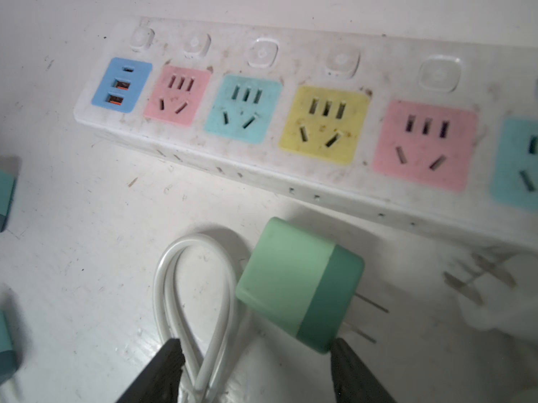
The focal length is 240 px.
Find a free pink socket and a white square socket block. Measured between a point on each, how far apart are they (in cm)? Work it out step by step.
Free pink socket: pixel (427, 133), depth ≈ 10.1 cm
White square socket block: pixel (485, 79), depth ≈ 10.1 cm
Gap across the image ≈ 3.2 cm
Depth gap = 10.1 - 10.1 = 0.0 cm
Total distance = sqrt(gap across the image^2 + depth gap^2) = sqrt(3.2^2 + 0.0^2) = 3.2 cm
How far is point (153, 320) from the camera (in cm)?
14.2
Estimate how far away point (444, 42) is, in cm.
10.8
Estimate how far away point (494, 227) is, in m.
0.088
